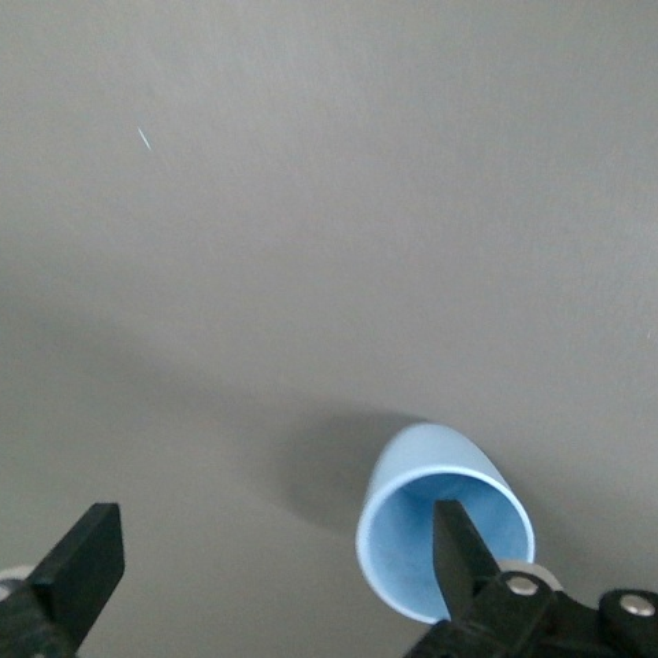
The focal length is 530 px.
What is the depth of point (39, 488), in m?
0.38
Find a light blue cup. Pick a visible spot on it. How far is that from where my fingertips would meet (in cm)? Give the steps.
Where the fingertips would meet: pixel (279, 535), depth ≈ 16.4 cm
Light blue cup: pixel (428, 465), depth ≈ 25.2 cm
Forward = object depth - fingertip depth = 25.2 - 16.4 = 8.8 cm
Right of the fingertips ≈ 6.5 cm
Down from the fingertips ≈ 0.0 cm
Total distance = √(forward² + right² + down²) = √(8.8² + 6.5² + 0.0²) = 10.9 cm
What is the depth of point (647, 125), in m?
0.29
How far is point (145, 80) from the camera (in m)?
0.33
